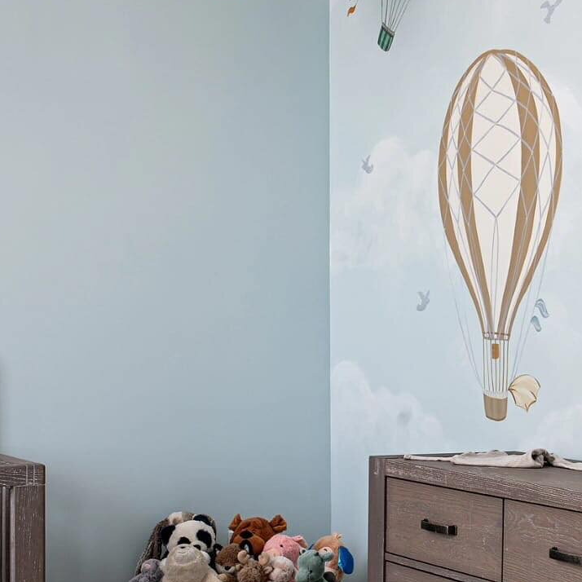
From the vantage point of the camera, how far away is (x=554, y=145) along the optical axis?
2849mm

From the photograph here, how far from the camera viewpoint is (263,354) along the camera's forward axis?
367 centimetres

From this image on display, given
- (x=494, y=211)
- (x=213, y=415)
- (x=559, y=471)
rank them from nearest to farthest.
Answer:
(x=559, y=471), (x=494, y=211), (x=213, y=415)

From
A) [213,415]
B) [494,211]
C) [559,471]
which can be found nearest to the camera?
[559,471]

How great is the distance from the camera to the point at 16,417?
3357mm

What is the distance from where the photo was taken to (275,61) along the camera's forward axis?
3686mm

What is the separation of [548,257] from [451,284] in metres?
0.38

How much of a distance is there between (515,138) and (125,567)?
156 cm

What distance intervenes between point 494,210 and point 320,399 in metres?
0.95

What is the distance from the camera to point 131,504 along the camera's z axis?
3.50 m

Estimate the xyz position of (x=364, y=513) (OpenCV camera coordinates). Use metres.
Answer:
(0.21, 0.62, 3.55)

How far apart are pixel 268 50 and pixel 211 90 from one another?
221 millimetres

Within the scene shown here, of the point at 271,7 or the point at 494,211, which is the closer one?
the point at 494,211

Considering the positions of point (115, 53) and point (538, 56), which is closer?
point (538, 56)

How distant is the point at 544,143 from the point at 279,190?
102 cm

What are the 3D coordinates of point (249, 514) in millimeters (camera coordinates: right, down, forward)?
(-118, 639, 3650)

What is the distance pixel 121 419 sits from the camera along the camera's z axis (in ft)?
11.4

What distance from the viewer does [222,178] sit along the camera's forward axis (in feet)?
11.9

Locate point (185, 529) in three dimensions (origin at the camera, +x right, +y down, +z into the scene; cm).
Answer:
(-27, 61, 329)

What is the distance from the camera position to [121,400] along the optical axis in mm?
3487

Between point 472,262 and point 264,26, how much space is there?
3.40 feet

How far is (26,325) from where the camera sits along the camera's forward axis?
337 centimetres

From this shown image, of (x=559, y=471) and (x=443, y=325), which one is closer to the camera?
(x=559, y=471)
